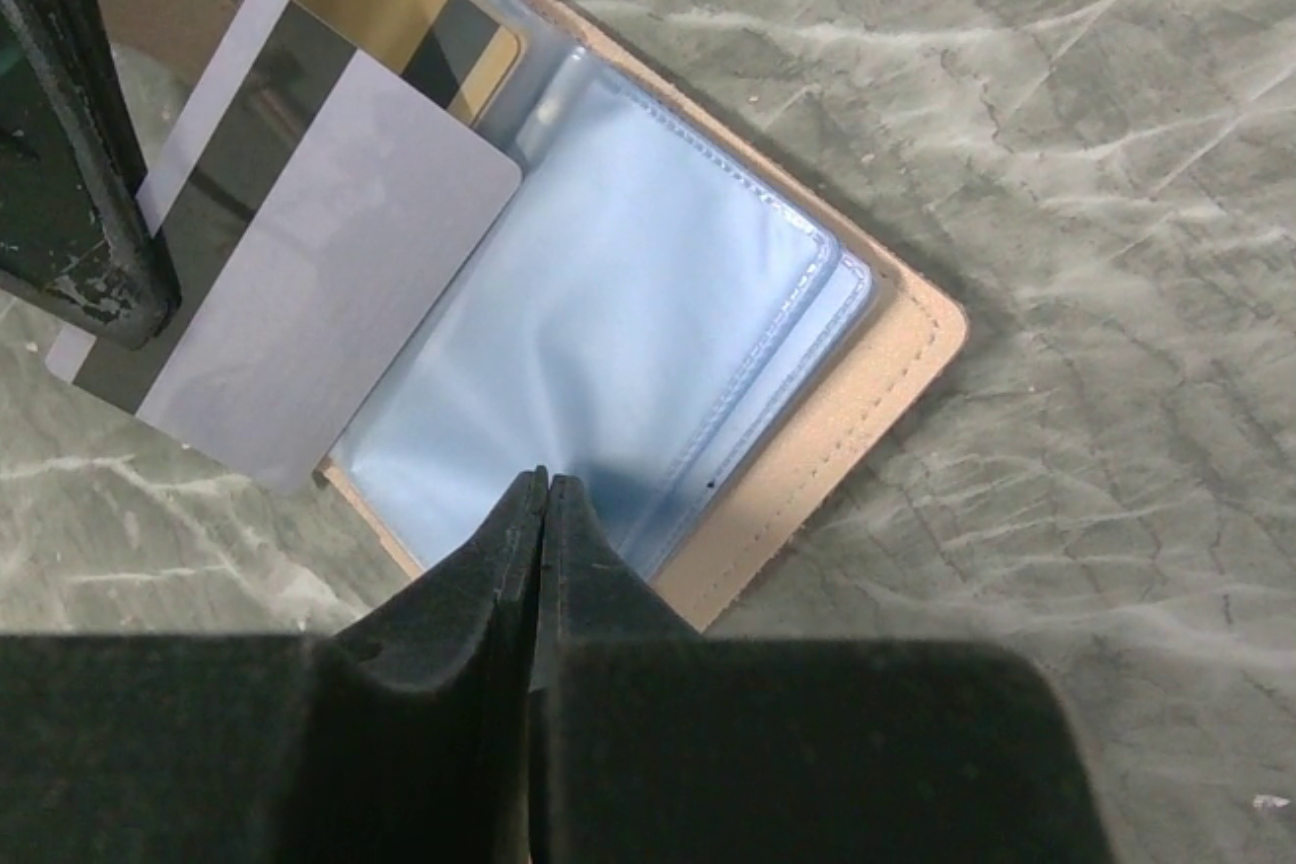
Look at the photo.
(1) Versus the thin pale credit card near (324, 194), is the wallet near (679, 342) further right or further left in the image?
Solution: right
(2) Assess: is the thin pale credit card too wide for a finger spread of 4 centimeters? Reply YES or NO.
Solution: YES
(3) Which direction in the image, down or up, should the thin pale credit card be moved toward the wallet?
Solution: down
